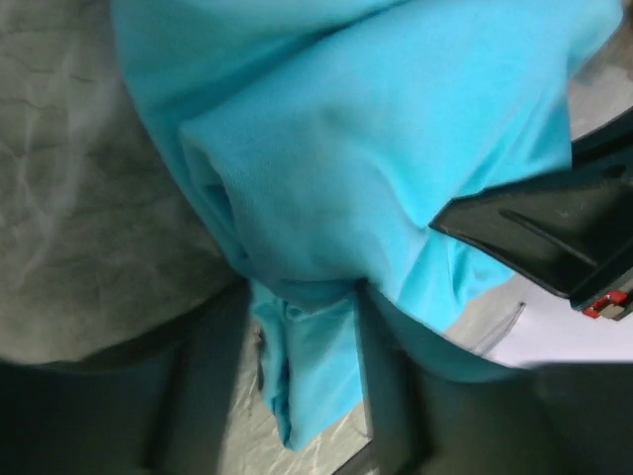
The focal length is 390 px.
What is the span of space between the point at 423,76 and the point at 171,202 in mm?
85

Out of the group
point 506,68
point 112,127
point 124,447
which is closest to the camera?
point 124,447

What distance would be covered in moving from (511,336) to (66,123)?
859mm

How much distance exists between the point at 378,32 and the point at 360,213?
0.05 metres

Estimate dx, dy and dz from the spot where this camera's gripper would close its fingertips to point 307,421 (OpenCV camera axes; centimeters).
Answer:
(0.2, 6.9, 3.4)

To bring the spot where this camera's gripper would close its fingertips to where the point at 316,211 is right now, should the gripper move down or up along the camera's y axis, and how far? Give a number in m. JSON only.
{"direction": "up", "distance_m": 0.026}

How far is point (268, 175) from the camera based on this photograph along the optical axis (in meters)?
0.10

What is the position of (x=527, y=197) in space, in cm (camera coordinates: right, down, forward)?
(9.7, -1.9, 17.6)

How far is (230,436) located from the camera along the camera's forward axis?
0.21m

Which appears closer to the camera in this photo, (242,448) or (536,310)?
(242,448)

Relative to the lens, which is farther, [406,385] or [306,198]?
[306,198]

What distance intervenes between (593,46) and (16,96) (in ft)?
0.69

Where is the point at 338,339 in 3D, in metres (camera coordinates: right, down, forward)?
(0.010, 0.041, 0.160)

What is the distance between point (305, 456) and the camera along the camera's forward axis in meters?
0.33

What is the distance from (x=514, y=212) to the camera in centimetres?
18.3

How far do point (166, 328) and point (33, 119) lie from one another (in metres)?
0.05

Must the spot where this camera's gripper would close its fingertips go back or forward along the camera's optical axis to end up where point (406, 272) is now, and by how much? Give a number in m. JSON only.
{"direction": "forward", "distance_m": 0.021}

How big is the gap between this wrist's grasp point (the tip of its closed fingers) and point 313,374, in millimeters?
44

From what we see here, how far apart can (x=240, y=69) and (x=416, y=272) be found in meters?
0.13

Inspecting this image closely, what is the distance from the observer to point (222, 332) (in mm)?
110

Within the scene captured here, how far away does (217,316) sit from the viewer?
10.5 centimetres

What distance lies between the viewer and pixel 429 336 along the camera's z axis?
90 mm

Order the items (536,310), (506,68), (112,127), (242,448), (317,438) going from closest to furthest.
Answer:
1. (112,127)
2. (506,68)
3. (242,448)
4. (317,438)
5. (536,310)

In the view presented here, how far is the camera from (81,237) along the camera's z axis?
0.10 meters

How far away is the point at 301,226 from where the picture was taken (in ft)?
0.39

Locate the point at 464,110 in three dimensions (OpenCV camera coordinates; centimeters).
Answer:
(5.4, -4.7, 13.9)

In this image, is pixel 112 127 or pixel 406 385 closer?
pixel 406 385
